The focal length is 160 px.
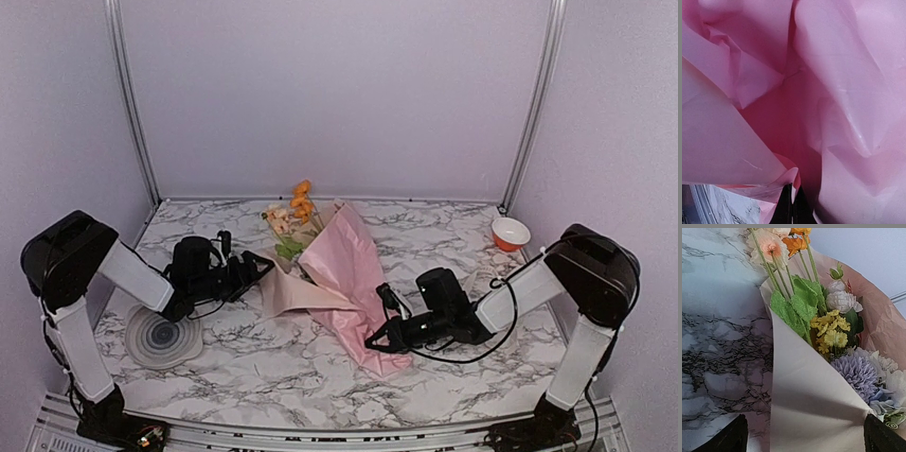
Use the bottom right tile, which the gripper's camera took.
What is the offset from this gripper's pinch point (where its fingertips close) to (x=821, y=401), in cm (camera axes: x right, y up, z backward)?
(1.2, 1.3, -0.9)

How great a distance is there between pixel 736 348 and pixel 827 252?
0.429m

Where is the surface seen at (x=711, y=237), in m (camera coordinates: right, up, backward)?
(-0.104, 0.125, -0.148)

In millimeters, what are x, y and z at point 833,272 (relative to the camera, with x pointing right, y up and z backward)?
(81, 141, -300)

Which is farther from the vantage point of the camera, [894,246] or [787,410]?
[894,246]

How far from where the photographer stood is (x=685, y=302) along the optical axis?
0.112m

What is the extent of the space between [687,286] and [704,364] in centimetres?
7.2

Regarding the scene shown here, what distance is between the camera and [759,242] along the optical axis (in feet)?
0.578

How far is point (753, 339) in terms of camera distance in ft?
0.517

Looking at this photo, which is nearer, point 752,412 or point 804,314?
point 752,412

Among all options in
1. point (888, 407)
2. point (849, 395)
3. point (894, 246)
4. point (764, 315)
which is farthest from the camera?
point (894, 246)

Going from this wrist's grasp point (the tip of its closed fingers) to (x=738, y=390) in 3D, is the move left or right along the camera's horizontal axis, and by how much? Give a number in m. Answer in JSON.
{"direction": "left", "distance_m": 0.056}

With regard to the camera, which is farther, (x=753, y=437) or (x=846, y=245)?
(x=846, y=245)

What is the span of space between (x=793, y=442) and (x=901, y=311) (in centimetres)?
84.5

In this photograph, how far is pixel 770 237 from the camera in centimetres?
17.9

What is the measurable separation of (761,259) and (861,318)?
18.5 cm

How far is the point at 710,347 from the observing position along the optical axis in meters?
0.121

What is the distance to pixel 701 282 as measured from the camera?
0.128 meters

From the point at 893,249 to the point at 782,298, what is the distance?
501 mm

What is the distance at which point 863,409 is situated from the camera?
97 millimetres

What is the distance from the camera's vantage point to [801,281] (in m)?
0.172

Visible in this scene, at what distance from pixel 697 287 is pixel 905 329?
250 millimetres

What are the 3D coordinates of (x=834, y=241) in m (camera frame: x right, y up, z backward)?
(0.114, 0.287, -0.387)

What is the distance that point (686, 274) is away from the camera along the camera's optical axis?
0.384 ft

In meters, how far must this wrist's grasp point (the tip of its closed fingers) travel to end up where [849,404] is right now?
0.034

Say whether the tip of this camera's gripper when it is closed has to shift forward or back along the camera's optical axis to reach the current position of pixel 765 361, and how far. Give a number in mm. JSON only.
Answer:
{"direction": "forward", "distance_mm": 69}

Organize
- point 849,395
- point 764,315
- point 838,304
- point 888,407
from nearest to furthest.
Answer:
point 849,395
point 888,407
point 764,315
point 838,304
